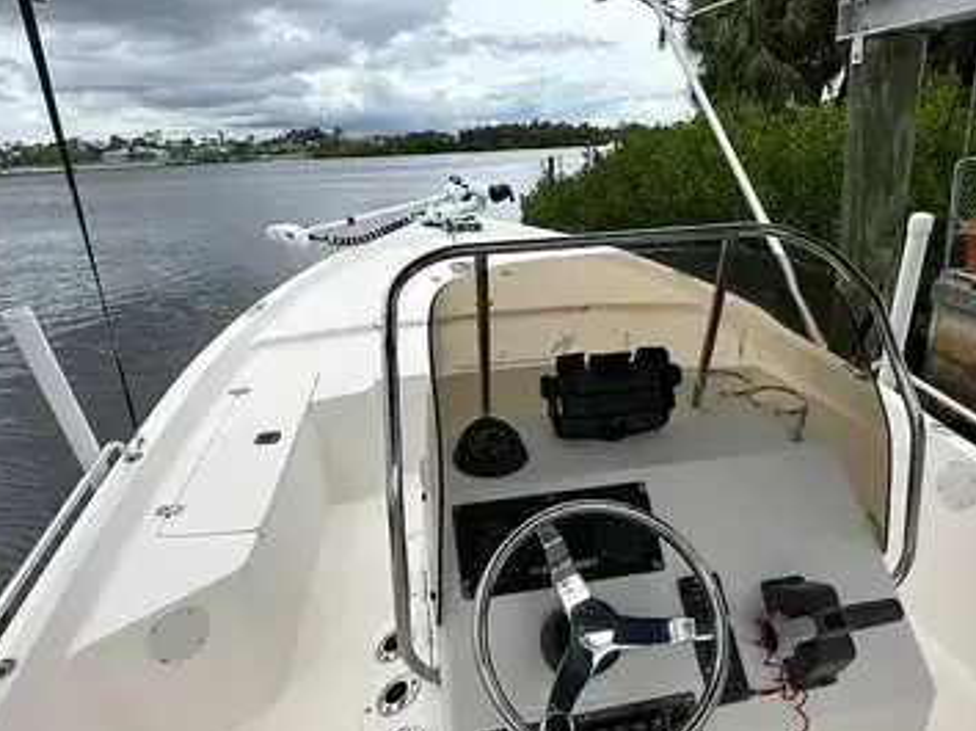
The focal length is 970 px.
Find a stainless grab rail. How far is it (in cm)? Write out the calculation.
Position in the image: (613, 244)
Edges: (381, 415), (894, 337)
Size in the image = sqrt((894 - 381)^2 + (415 - 337)^2) = 519 px
True size ≈ 96.2 cm
Distance = focal length * true size / size in the image = 970 * 96.2 / 519 = 179.8 cm
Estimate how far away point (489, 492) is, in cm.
175.1
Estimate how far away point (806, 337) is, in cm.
199.2
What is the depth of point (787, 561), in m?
1.76
